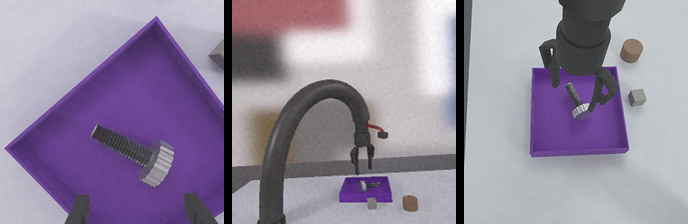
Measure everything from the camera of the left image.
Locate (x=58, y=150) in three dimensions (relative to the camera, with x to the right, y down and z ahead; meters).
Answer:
(-0.063, 0.046, 0.252)

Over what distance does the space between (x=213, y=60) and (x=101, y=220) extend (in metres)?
0.23

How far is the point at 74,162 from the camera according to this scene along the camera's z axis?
254 mm

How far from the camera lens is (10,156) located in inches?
10.29

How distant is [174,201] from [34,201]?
0.18 m

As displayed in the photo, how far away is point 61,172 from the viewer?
25.8 centimetres

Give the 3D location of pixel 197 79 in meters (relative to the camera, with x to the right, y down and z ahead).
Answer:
(0.084, -0.032, 0.202)

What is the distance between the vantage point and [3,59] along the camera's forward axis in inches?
9.36

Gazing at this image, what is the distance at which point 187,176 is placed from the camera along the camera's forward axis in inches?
9.75

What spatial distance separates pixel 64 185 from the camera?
256mm

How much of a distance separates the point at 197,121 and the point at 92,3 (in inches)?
6.74

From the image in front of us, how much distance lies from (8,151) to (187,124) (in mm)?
197

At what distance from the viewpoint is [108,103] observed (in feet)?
0.78

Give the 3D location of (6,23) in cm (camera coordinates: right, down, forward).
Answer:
(-11.3, -9.5, 23.0)

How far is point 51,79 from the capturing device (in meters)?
0.24

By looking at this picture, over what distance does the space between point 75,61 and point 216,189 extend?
22.5cm

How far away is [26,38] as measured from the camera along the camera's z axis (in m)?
0.23

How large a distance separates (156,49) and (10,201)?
0.851 feet
